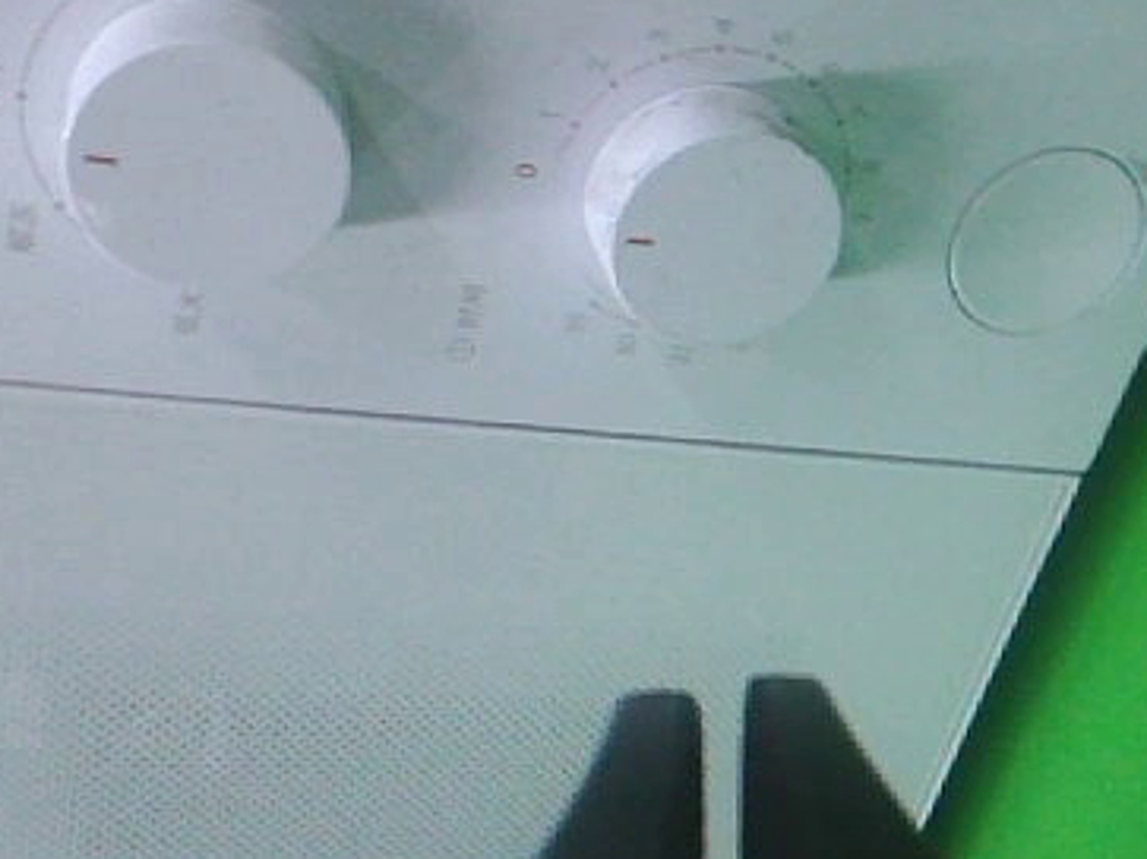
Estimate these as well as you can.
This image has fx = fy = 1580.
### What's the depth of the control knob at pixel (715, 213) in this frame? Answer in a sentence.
The z-distance from the camera to the control knob at pixel (715, 213) is 22.8 cm.

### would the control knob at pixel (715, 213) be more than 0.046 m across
no

